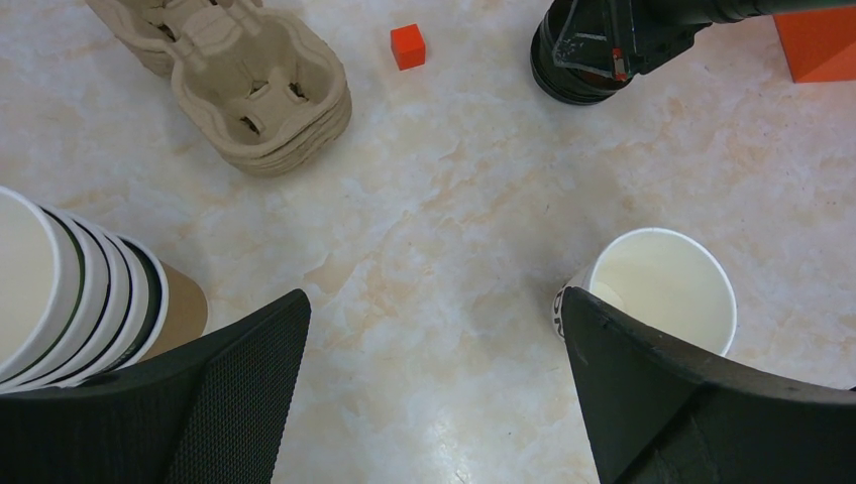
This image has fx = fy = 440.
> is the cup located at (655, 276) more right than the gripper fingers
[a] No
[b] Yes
b
